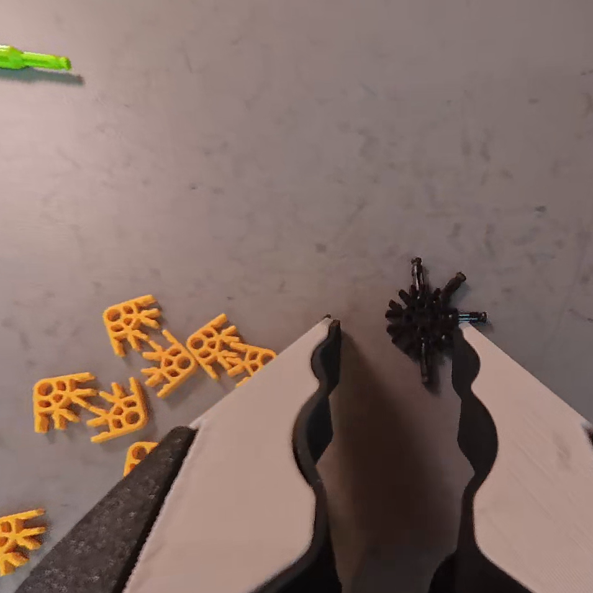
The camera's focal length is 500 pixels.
Q: Is pixel (292,10) at less than 3 inches from the camera? Write 1 for yes and 0 for no.
A: 0
Q: What's the straight distance from pixel (484,45) over to pixel (292,10)? Round it. Use a full sentence.
A: Going straight from pixel (484,45) to pixel (292,10) covers 3 inches.
Q: For this image, determine the depth of pixel (246,88). Round it. Use a full sentence.
A: Along the camera's viewing axis, pixel (246,88) is 8 inches out.
Q: Kindly provide the distance between pixel (246,88) and pixel (417,249). Round it. Use a full sentence.
A: From pixel (246,88) to pixel (417,249) it is 3 inches.
Q: In this picture, how far from the camera is pixel (484,45)? Round it. Use a full sentence.
A: From the lens, pixel (484,45) is about 8 inches away.
Q: How much distance separates the camera from pixel (569,244)? Round it. Use a full sentence.
A: In camera coordinates, pixel (569,244) has a depth of 6 inches.
Q: Work out how far pixel (417,249) is from the camera's viewpoint. Round it. Use a full sentence.
A: The z-distance from the camera to pixel (417,249) is 7 inches.
